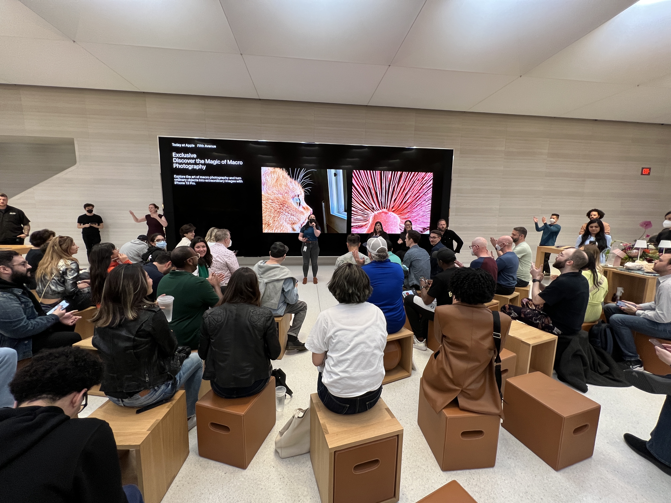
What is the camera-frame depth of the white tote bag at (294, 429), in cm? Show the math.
Edges: (298, 408), (297, 455)
True span across the view ~ 30.2 cm
Span in the image = sqrt((298 - 297)**2 + (455 - 408)**2) = 47 px
Focal length ~ 290 px
Depth = focal length * true span / span in the image = 290 * 30.2 / 47 = 186.3 cm
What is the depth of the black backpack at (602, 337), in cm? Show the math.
Edges: (599, 320), (611, 354)
True span across the view ~ 37.0 cm
Span in the image = sqrt((611 - 599)**2 + (354 - 320)**2) = 36 px
Depth = focal length * true span / span in the image = 290 * 37.0 / 36 = 298.1 cm
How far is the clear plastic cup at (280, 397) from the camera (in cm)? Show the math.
Edges: (280, 385), (280, 411)
True span across the view ~ 21.5 cm
Span in the image = 411 - 385 = 26 px
Depth = focal length * true span / span in the image = 290 * 21.5 / 26 = 239.8 cm
